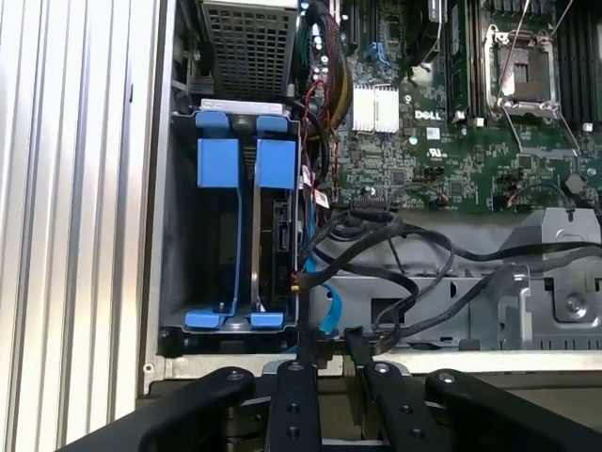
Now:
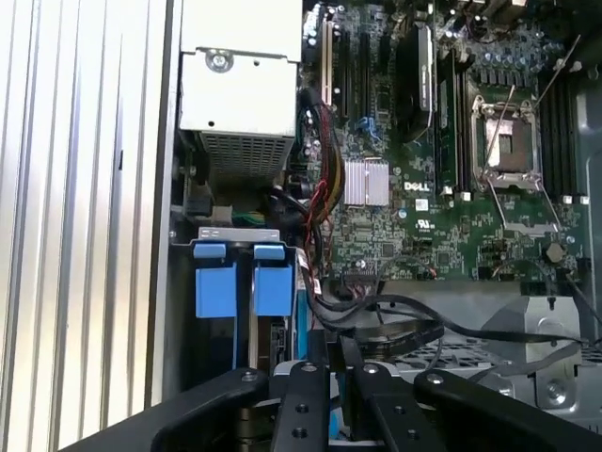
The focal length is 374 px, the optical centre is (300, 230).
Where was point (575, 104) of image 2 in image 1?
[595, 33]
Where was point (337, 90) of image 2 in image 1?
[345, 17]
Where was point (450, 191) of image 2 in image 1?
[462, 116]
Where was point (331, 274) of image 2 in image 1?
[340, 200]
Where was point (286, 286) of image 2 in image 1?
[289, 159]
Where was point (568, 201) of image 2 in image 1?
[589, 129]
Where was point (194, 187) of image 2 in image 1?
[198, 75]
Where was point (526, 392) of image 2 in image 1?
[543, 304]
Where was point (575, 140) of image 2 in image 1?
[595, 69]
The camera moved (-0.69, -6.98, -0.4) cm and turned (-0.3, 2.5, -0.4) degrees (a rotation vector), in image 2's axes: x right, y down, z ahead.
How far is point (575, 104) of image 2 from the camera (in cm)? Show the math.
In image 1: (595, 33)
Lens distortion: small
Without the rotation = (595, 33) rotated by (0.3, -2.5, 0.4) degrees = (571, 39)
Shift in y = 39 - 104 = -65 px
Pixels from centre = 39 - 230 = -191 px
Depth = (focal length * move down - pixels from centre * move ahead) / shift = (374 * (-6.98) - (-191) * (-0.4)) / (-65) = (-2610.52 - 76.4) / (-65) = -2686.92 / (-65) = 41.3 cm
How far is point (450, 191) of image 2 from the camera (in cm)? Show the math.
In image 1: (462, 116)
Lens distortion: small
Without the rotation = (462, 116) rotated by (0.3, -2.5, 0.4) degrees = (444, 117)
Shift in y = 117 - 191 = -74 px
Pixels from centre = 117 - 230 = -113 px
Depth = (focal length * move down - pixels from centre * move ahead) / shift = (374 * (-6.98) - (-113) * (-0.4)) / (-74) = (-2610.52 - 45.2) / (-74) = -2655.72 / (-74) = 35.9 cm
